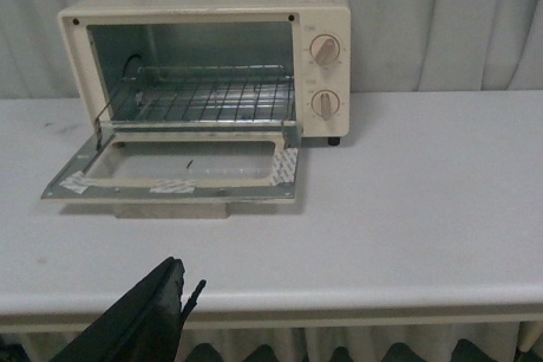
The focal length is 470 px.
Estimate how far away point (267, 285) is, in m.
0.450
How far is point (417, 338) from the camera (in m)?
1.023
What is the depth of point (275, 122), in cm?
64.1
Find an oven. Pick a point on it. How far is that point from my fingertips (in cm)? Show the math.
Where the fingertips would meet: at (354, 260), depth ≈ 10.0 cm
Oven: at (207, 77), depth ≈ 77.3 cm
Forward = object depth − fingertip depth = 77.3 − 10.0 = 67.3 cm
Right of the fingertips ≈ -18.9 cm
Down from the fingertips ≈ -14.9 cm
Total distance = √(forward² + right² + down²) = √(67.3² + (-18.9)² + (-14.9)²) = 71.5 cm
